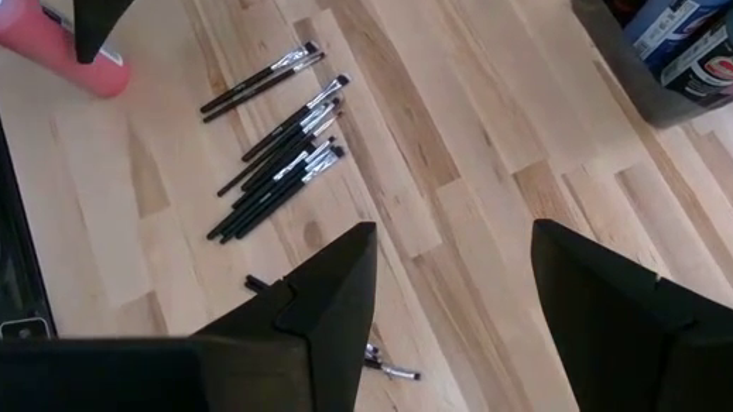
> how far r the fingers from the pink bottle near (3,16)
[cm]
42.5
